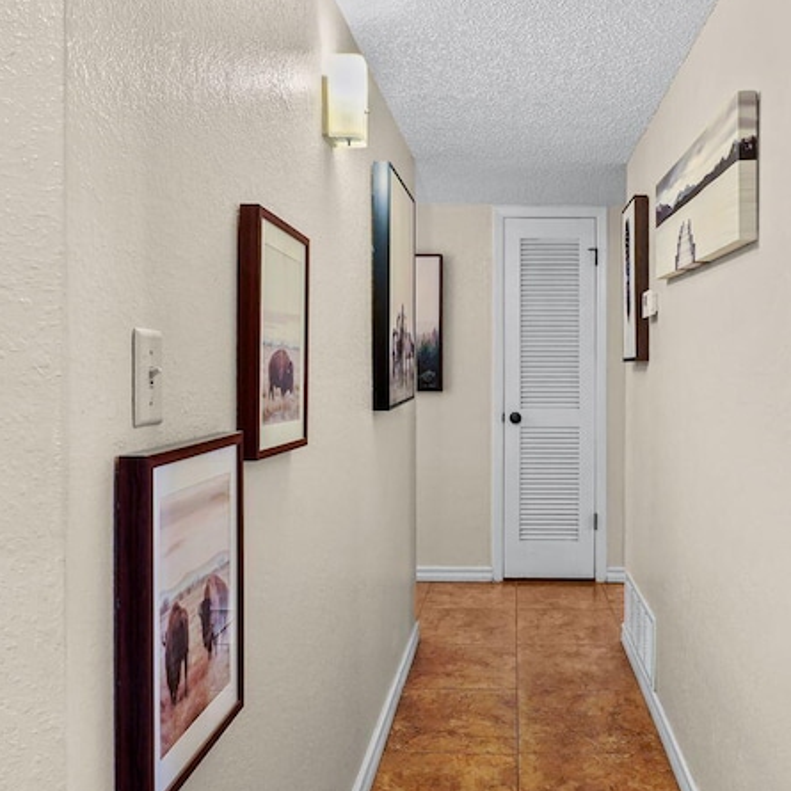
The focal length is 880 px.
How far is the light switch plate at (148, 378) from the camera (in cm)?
114.6
